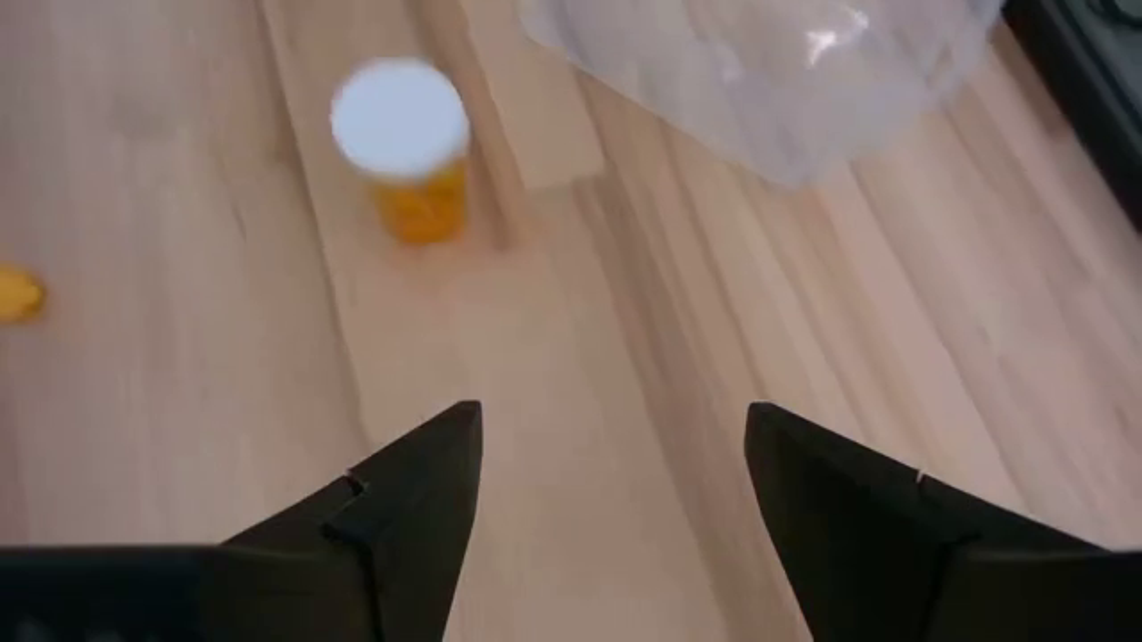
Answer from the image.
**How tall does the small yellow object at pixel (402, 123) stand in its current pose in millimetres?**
66 millimeters

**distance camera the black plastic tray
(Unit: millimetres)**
298 millimeters

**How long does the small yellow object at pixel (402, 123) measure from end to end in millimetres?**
75 millimeters

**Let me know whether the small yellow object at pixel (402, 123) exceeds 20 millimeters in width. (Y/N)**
Y

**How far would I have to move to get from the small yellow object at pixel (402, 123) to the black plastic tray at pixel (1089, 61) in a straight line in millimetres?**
349 millimeters

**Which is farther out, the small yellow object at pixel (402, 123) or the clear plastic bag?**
The clear plastic bag

